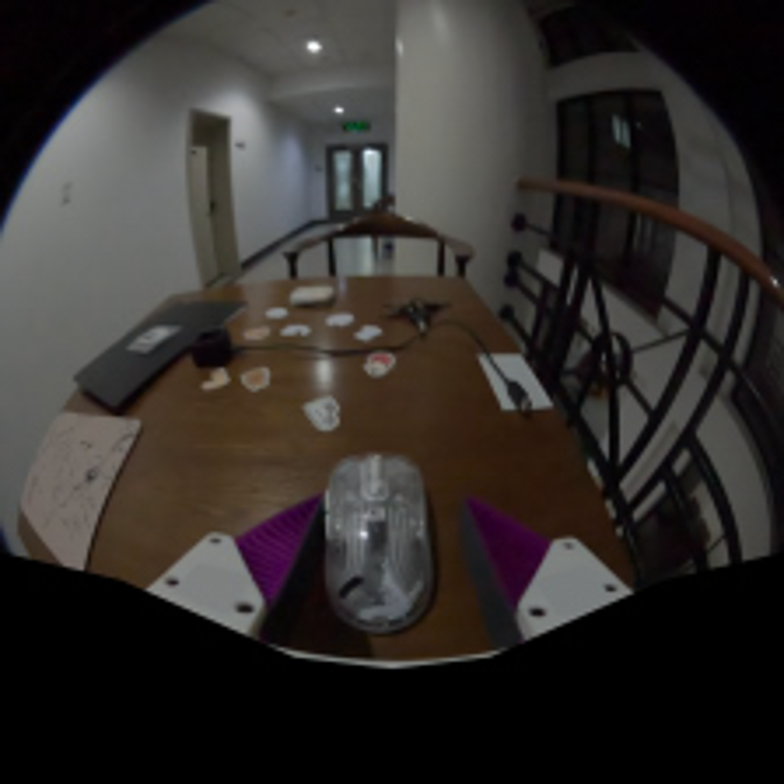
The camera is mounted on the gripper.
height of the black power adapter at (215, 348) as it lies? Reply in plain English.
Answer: It stands 3.2 cm high.
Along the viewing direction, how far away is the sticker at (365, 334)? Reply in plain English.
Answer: It's about 40.3 cm away.
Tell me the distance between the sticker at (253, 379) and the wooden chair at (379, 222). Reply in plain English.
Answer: I'd say 106.7 cm.
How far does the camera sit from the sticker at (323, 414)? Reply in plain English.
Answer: 27.8 cm, roughly.
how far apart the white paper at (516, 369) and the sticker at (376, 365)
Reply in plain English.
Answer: Around 16.4 cm.
